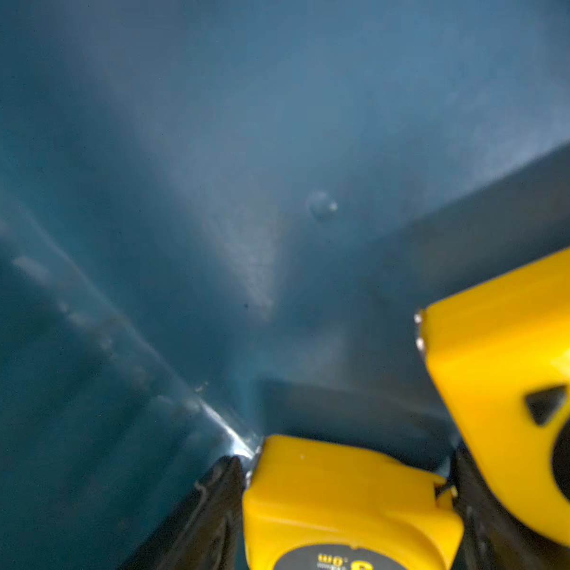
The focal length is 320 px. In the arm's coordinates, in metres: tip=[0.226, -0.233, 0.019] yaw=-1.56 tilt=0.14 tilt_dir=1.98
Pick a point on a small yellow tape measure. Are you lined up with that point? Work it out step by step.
Small yellow tape measure: pixel (350, 508)
Spot straight below the gripper: (332, 465)
Offset right in the picture ≈ 0.006 m
Offset up in the picture ≈ 0.011 m (as if seen from straight overhead; perspective puts the point's pixel below the landing spot)
Picture right, in the arm's axes = (cos(yaw), sin(yaw)) = (cos(-1.56), sin(-1.56)) = (0.011, -1.000)
Picture up, in the arm's axes = (-sin(yaw), cos(yaw)) = (1.000, 0.011)
Move = offset right × picture right + offset up × picture up = 0.006 × (0.011, -1.000) + 0.011 × (1.000, 0.011) = (0.011, -0.006) m
Target = tip + move = (0.226, -0.233) + (0.011, -0.006) = (0.237, -0.239) m
Distance to move = √(0.011² + (-0.006)²) = 0.013 m
Lined up (within 0.02 m)? 0.013 < 0.02, so yes
